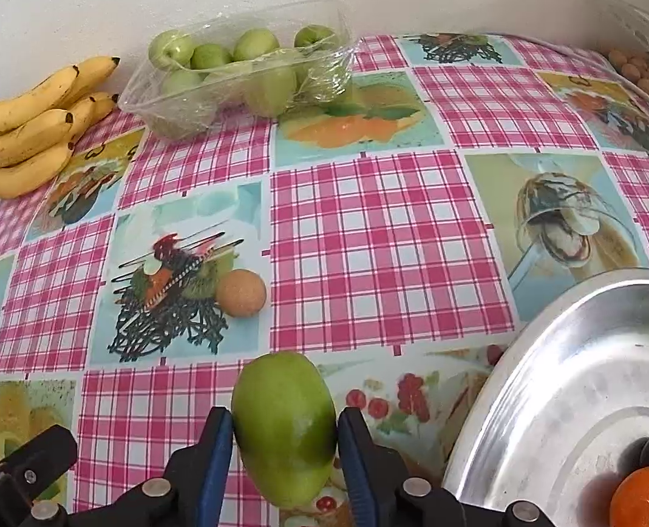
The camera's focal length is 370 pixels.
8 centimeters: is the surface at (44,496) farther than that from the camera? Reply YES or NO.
YES
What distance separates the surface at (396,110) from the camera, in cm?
roughly 26.1 centimeters
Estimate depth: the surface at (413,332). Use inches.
roughly 6.8 inches
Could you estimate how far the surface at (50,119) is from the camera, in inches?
roughly 10.6 inches
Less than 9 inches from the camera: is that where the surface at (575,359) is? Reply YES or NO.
YES
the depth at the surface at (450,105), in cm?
roughly 25.8 centimeters
